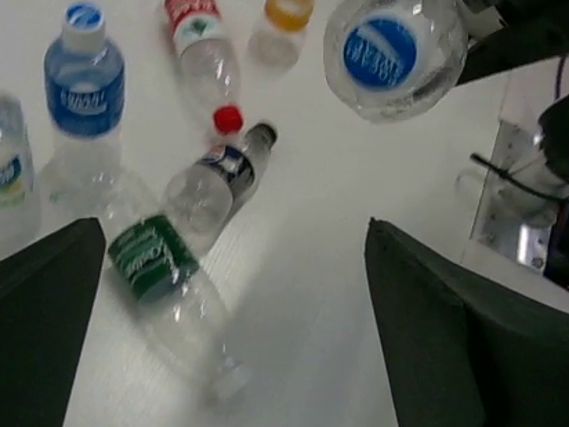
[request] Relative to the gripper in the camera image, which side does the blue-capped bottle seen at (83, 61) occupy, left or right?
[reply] left
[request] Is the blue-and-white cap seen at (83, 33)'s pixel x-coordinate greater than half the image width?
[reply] no
